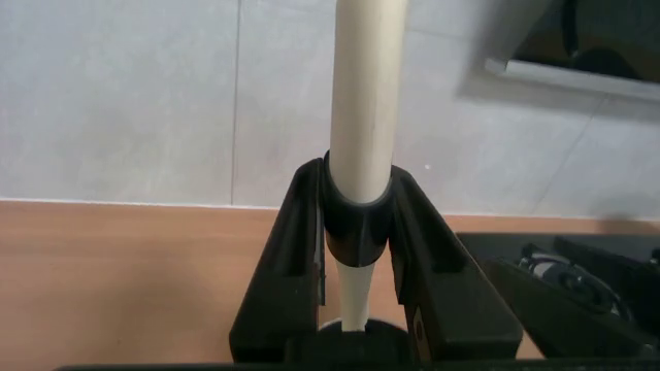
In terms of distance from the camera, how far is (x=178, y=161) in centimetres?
66.0

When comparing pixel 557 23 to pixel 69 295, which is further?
pixel 557 23

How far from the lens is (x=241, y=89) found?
60.5cm

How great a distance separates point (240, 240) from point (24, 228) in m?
0.343

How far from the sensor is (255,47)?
570 millimetres

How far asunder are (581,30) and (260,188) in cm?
69.4

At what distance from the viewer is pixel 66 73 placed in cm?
53.4

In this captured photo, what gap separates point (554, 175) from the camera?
0.918 m

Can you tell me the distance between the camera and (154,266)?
0.540 metres

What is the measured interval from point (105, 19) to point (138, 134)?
0.192 metres

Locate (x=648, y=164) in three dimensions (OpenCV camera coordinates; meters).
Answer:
(0.943, -0.068, 0.977)

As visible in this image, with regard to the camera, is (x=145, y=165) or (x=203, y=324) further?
(x=145, y=165)

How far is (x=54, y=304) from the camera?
0.450 m

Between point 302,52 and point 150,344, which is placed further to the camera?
point 302,52

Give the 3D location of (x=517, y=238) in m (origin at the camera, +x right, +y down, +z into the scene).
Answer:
(0.500, 0.135, 0.882)

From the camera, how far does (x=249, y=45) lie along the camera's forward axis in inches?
22.28

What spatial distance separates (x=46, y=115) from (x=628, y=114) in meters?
1.271

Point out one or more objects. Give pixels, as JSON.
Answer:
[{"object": "cream handle", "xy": [367, 93]}]
